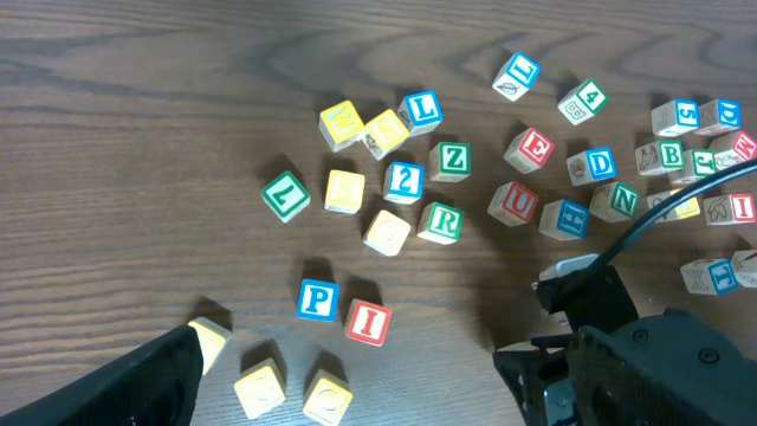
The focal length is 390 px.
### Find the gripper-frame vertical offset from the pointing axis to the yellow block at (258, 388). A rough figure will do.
0.18 m down.

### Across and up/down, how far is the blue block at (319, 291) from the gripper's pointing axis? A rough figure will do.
0.05 m left; 0.12 m down.

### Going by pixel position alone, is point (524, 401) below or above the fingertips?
Below.

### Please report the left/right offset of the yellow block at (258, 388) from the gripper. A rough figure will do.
0.09 m left.

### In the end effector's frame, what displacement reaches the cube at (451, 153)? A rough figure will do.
0.06 m right; 0.03 m down; 0.27 m forward.

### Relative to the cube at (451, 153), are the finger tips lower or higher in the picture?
Lower.

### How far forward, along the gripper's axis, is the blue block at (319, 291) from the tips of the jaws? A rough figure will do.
0.18 m.

